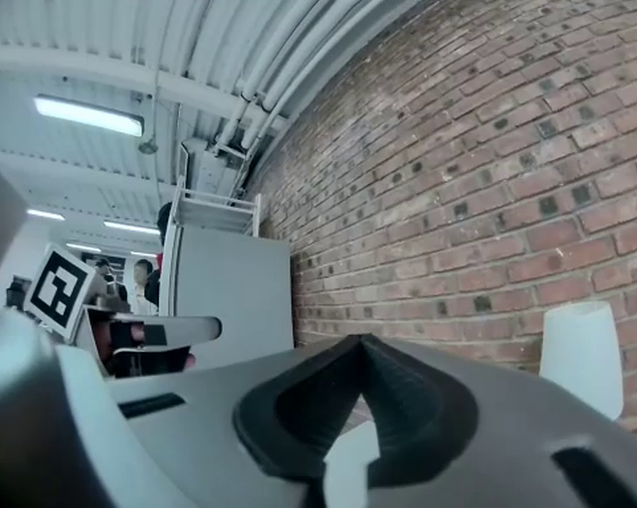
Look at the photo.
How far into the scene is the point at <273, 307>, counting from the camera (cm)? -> approximately 90.8 cm
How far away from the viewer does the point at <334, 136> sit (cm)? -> approximately 91.4 cm
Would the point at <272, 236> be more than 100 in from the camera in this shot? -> nope
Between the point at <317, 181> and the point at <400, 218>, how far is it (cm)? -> approximately 57.6 cm
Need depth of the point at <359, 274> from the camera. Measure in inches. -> approximately 27.4 in
